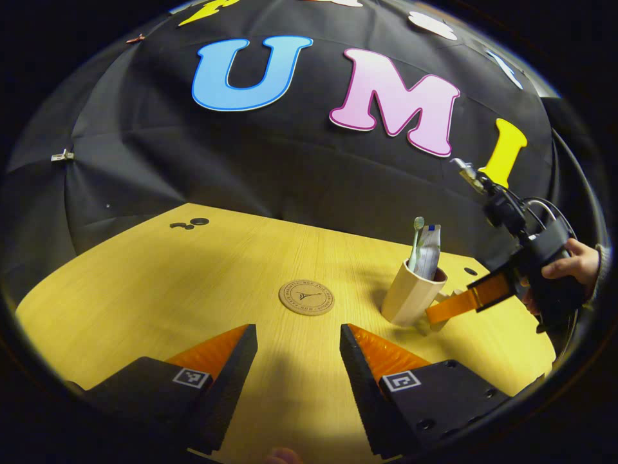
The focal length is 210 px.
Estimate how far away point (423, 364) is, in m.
0.077
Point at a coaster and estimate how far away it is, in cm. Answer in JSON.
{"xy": [307, 297], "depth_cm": 31.4}
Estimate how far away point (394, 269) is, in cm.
45.5
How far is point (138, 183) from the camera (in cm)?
50.4
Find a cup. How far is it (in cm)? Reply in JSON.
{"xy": [413, 290], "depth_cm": 24.2}
